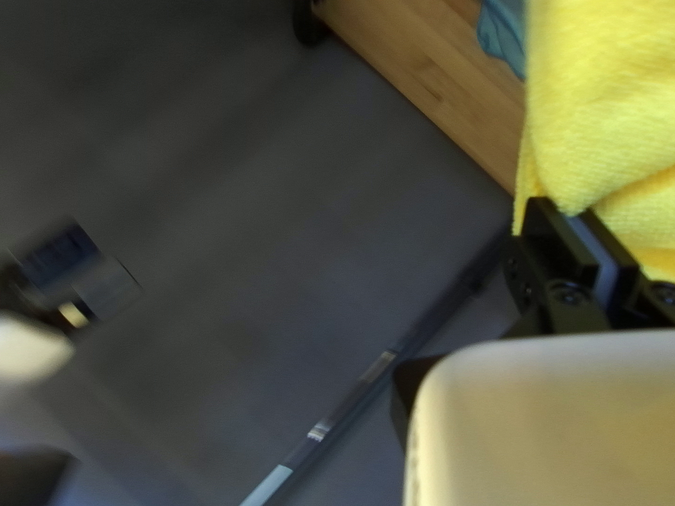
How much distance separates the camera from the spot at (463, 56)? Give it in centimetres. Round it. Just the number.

58

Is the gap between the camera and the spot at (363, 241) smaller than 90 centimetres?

Yes.

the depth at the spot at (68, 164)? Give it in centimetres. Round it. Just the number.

67

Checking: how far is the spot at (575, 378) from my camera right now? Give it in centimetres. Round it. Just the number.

7

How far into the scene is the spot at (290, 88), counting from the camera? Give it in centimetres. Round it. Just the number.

73

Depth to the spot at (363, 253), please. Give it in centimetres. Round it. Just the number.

71

